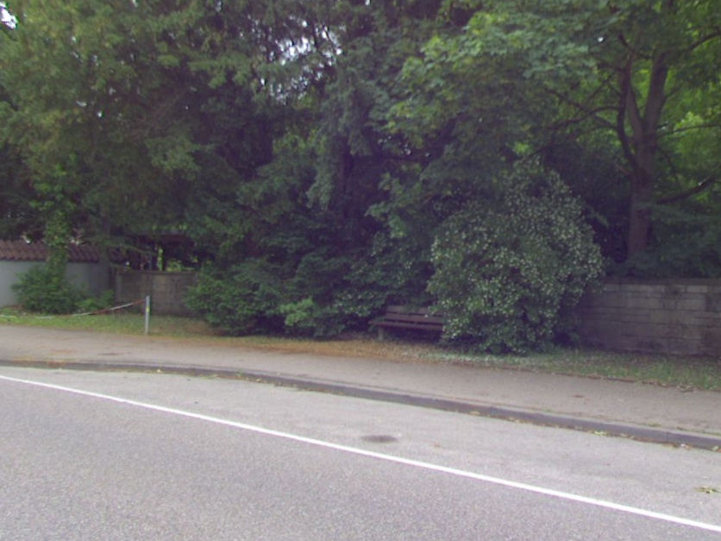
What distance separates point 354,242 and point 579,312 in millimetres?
4555

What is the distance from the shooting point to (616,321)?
15.2m

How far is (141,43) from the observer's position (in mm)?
15413

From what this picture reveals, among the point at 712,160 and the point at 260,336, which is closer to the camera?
the point at 260,336

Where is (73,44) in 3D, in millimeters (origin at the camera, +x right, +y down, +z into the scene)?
(-4888, -3763, 14815)

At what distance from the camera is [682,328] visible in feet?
47.1

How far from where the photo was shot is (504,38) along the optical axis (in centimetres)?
989

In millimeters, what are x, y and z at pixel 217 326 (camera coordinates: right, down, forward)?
(-2822, 1069, 17353)

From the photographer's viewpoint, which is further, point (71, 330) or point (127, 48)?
point (71, 330)

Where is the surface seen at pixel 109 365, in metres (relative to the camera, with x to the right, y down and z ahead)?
(-3.65, 1.33, 12.89)

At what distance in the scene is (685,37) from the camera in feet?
39.3

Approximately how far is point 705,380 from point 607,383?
1279 millimetres

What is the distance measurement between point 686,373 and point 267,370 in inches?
232

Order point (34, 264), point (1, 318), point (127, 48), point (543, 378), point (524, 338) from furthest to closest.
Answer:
1. point (34, 264)
2. point (1, 318)
3. point (127, 48)
4. point (524, 338)
5. point (543, 378)

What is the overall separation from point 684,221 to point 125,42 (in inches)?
412

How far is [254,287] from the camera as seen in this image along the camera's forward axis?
16948 mm

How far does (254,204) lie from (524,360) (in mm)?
6173

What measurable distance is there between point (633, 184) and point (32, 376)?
10.7 meters

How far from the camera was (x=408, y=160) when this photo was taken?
18707 mm

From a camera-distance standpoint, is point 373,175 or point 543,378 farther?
point 373,175

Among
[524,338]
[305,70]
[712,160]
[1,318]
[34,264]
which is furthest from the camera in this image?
[34,264]

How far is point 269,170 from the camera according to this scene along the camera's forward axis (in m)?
16.7

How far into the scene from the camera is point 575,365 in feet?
42.9
